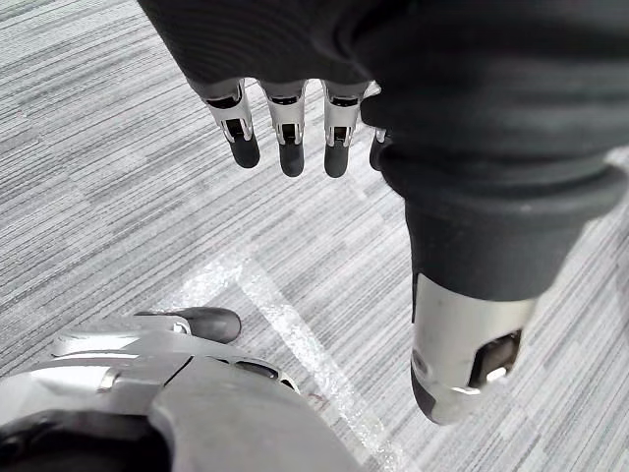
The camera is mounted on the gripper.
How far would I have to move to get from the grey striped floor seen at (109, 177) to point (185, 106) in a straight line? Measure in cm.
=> 18.9 cm
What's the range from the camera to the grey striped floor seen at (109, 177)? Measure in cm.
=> 52.3 cm
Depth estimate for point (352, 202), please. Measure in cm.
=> 64.0 cm
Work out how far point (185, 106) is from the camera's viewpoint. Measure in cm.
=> 57.2 cm
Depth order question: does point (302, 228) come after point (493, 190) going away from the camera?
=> yes
